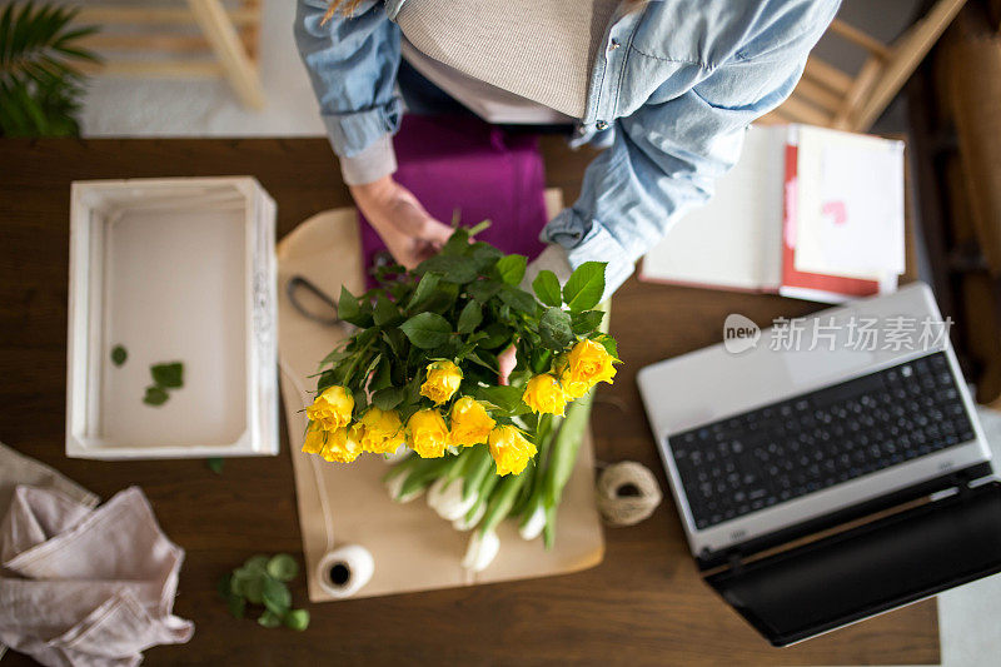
> For my lab report, what is the width of the white wooden box @ (172,314)? [meters]
0.241m
> For my lab report, what is the width of the yellow rose bouquet @ (461,391)? [meters]
0.251m
> how big is the laptop keyboard @ (818,439) lengthwise
[meters]
0.336m
> What depth does the camera see the white wooden box @ (172,314) at? [meters]
0.988m
